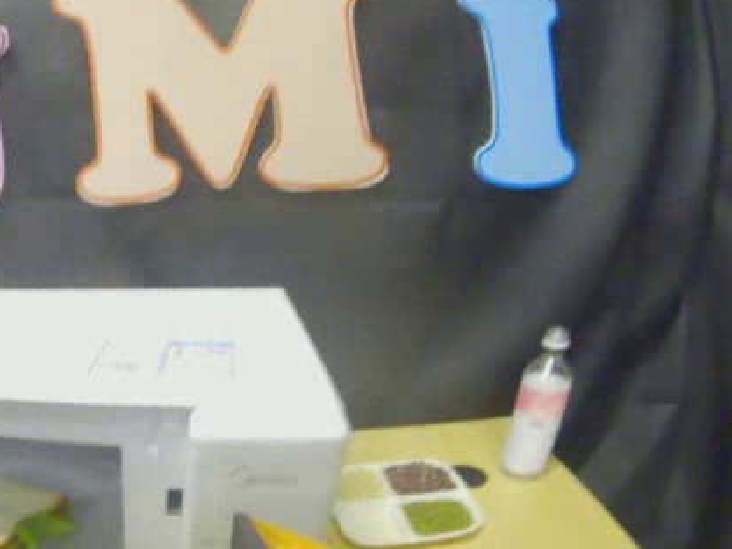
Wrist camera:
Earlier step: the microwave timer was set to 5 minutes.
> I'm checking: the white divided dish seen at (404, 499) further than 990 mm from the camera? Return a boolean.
false
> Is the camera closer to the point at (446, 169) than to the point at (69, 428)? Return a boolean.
false
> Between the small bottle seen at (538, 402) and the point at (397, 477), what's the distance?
about 189 mm
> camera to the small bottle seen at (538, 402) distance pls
about 622 mm
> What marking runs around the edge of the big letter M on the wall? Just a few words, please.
A darker orange outline
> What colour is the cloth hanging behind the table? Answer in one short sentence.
The cloth is black.
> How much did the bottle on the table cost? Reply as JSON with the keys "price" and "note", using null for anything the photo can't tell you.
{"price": null, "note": "The photo can't show what the bottle cost."}
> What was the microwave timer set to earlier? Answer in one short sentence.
The timer was set to 5 minutes.
